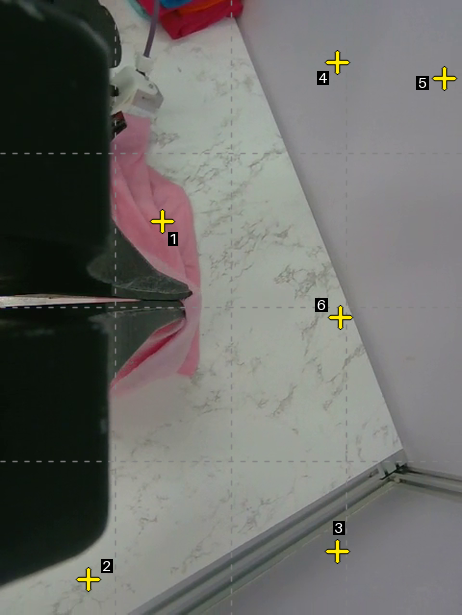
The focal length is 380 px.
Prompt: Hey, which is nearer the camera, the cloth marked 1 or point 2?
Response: point 2

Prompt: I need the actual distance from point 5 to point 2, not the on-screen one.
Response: 30.7 inches

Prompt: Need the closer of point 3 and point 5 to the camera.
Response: point 5

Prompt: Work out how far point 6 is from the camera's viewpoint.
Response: 28.0 inches

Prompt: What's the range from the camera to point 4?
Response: 24.1 inches

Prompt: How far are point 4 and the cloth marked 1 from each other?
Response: 15.3 inches

